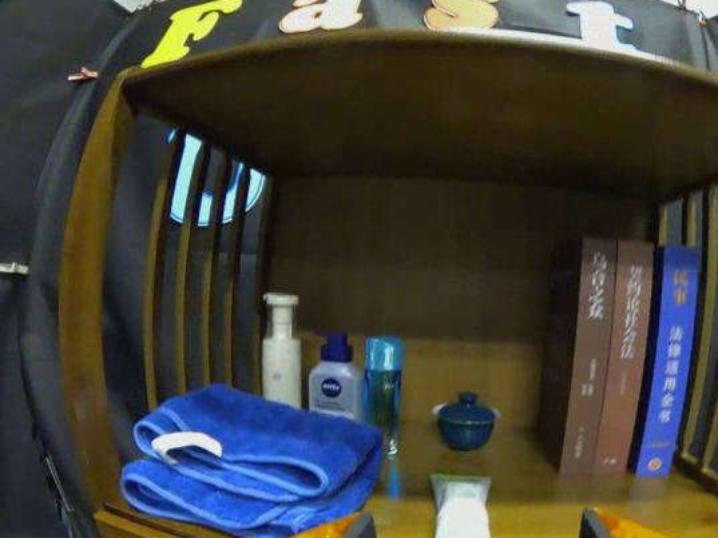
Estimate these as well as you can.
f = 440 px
how far away is the countertop located at (552, 519) from the camera in this shot
A: 0.260 m
B: 0.369 m
C: 0.747 m
D: 0.525 m
Answer: A: 0.260 m
Looking at this photo, what's the depth of the small dark lidded cup located at (467, 421)?
A: 0.419 m
B: 0.108 m
C: 0.213 m
D: 0.824 m
Answer: A: 0.419 m
What's the depth to the white tube located at (461, 515)?
A: 0.136 m
B: 0.234 m
C: 0.080 m
Answer: B: 0.234 m
